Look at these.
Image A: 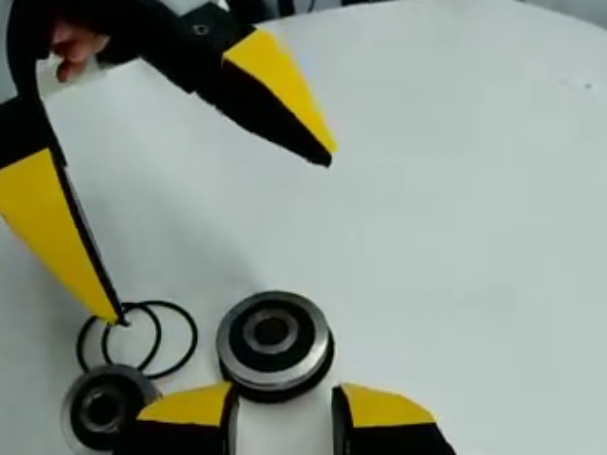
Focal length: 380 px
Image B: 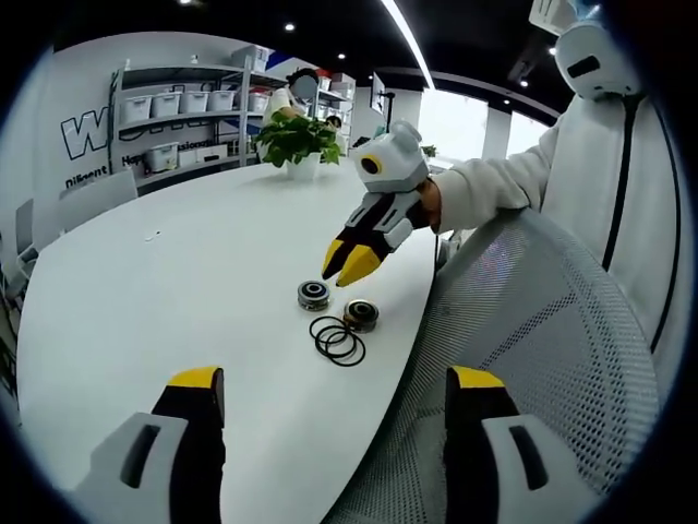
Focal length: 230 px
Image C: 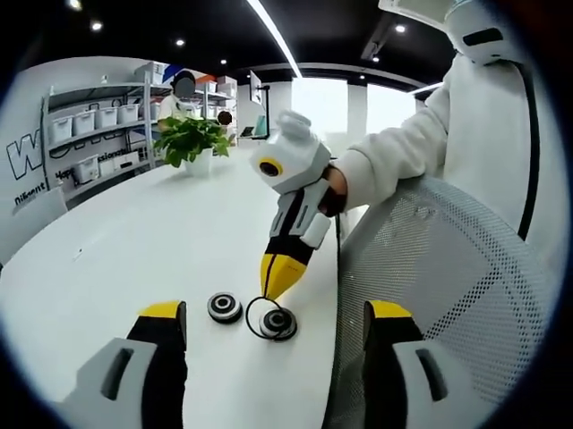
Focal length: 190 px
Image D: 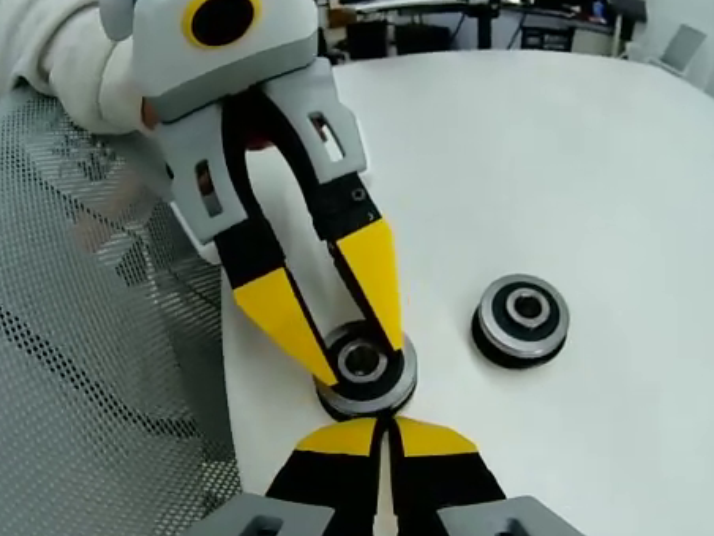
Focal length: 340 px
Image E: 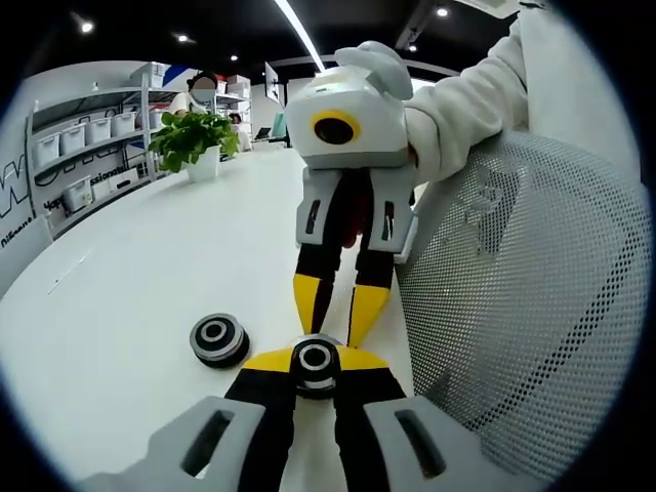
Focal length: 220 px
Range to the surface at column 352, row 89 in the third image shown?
around 433.6 cm
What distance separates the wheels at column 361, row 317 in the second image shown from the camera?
around 26.6 cm
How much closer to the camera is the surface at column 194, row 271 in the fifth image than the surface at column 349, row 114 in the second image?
380.2 cm
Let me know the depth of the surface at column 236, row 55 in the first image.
around 10.8 cm
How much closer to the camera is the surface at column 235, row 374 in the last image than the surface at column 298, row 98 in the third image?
460.3 cm
